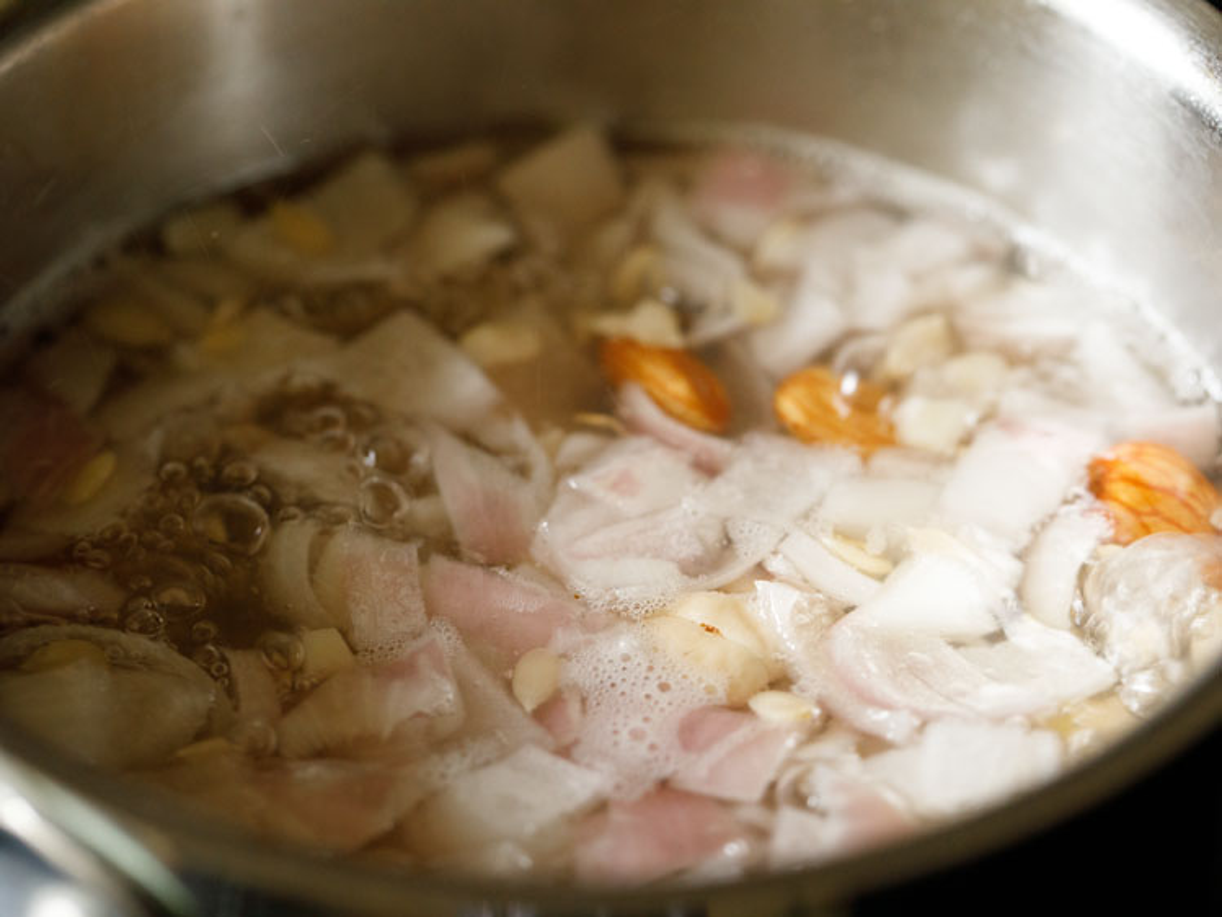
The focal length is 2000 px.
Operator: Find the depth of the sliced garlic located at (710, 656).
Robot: 27.0 centimeters
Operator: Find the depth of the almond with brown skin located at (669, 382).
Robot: 31.2 centimeters
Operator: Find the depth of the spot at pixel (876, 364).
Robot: 31.8 centimeters
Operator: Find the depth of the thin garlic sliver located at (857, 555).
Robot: 28.6 centimeters
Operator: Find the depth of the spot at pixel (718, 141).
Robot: 35.8 centimeters
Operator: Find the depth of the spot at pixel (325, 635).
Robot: 27.5 centimeters
